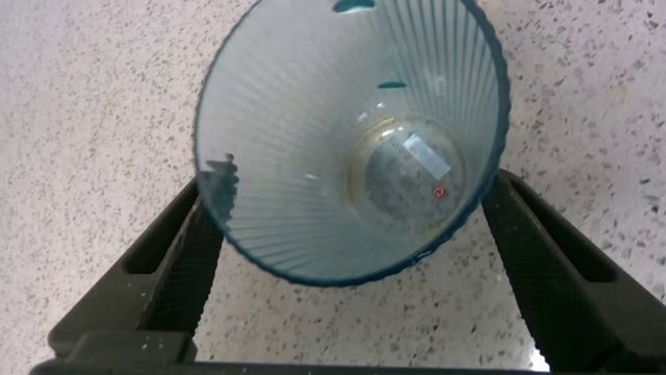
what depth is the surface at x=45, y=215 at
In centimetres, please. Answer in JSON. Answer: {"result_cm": 32.0}
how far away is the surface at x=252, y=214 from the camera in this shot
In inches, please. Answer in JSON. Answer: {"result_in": 4.5}
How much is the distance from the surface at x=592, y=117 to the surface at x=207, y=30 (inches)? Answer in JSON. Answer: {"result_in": 10.0}
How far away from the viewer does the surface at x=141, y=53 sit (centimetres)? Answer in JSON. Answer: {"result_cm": 28.8}
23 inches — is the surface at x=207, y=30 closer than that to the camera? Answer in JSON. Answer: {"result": true}
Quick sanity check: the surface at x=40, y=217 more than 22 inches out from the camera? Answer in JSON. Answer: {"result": false}
